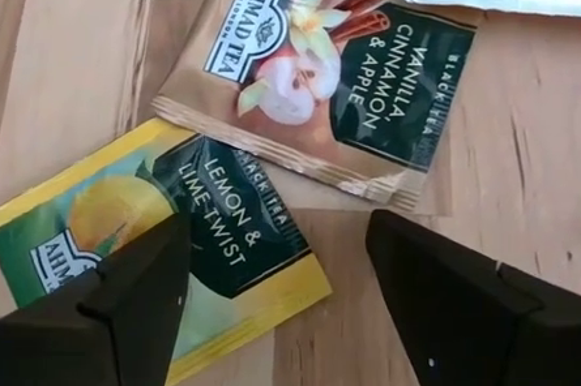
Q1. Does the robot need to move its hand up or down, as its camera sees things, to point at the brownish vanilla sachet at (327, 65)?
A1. Shift up.

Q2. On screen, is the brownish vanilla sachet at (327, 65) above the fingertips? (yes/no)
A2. Yes.

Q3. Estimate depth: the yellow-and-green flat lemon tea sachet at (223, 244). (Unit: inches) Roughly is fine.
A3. It's roughly 4 inches from the lens.

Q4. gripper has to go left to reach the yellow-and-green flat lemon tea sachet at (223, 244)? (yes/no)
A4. yes

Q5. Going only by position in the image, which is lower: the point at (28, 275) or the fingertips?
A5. In the image, the point at (28, 275) appears lower than the fingertips.

